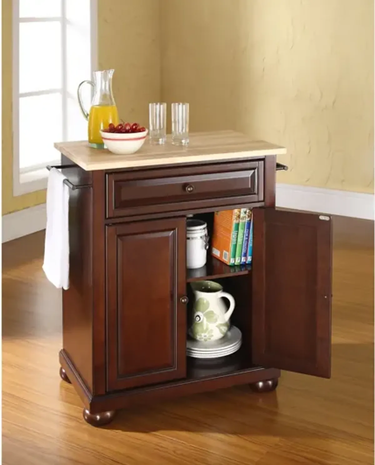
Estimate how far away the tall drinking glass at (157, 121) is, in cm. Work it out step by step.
Edge pixels: (157, 102), (157, 143)
Real span ≈ 12.9 cm
Apparent span = 143 − 102 = 41 px
Focal length ≈ 850 px
Depth = focal length × real span / apparent span = 850 × 12.9 / 41 = 267.4 cm
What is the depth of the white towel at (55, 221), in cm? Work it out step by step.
Edge pixels: (55, 169), (55, 287)
Real span ≈ 36.3 cm
Apparent span = 287 − 169 = 118 px
Depth = focal length × real span / apparent span = 850 × 36.3 / 118 = 261.5 cm
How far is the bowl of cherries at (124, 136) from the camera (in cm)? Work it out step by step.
Edge pixels: (100, 133), (148, 131)
Real span ≈ 14.1 cm
Apparent span = √((148 − 100)² + (133 − 131)²) = 48 px
Depth = focal length × real span / apparent span = 850 × 14.1 / 48 = 249.7 cm
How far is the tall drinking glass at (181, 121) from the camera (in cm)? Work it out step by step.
Edge pixels: (180, 102), (180, 144)
Real span ≈ 13.2 cm
Apparent span = 144 − 102 = 42 px
Depth = focal length × real span / apparent span = 850 × 13.2 / 42 = 267.1 cm
